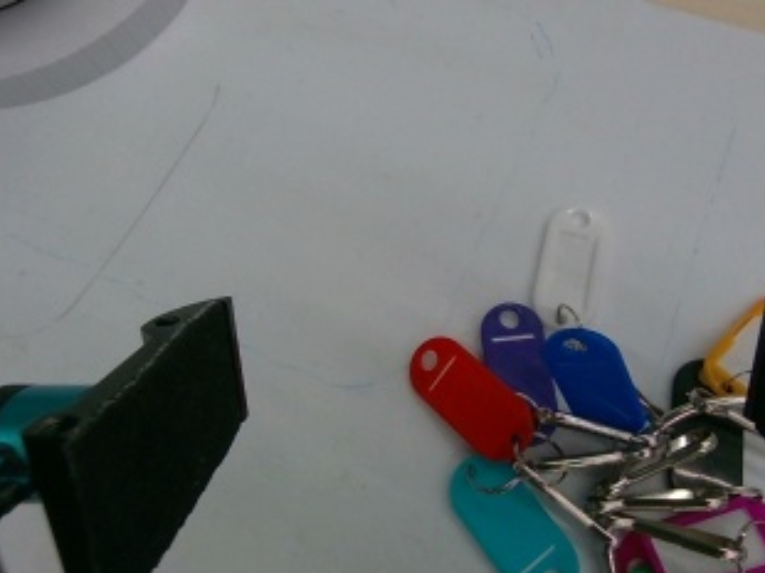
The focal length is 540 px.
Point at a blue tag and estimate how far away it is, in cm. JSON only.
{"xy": [526, 544], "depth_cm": 15.8}
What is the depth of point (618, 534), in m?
0.155
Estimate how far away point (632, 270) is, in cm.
18.9
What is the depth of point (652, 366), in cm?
17.6
